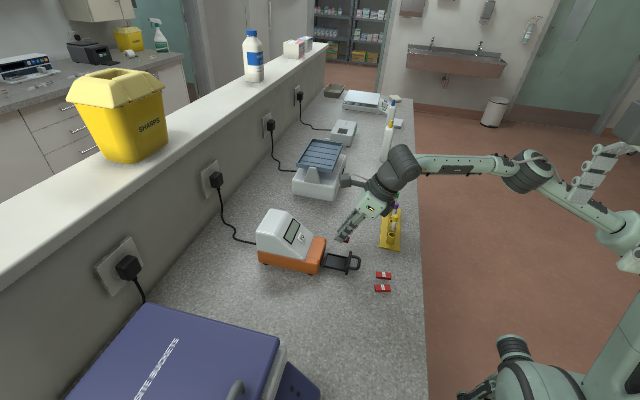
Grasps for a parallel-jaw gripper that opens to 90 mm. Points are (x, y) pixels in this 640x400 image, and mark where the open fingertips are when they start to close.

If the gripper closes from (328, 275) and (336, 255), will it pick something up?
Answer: Yes

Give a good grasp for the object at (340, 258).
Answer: [[339, 278], [341, 253]]

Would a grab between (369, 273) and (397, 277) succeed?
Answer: Yes

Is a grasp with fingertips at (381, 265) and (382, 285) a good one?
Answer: No

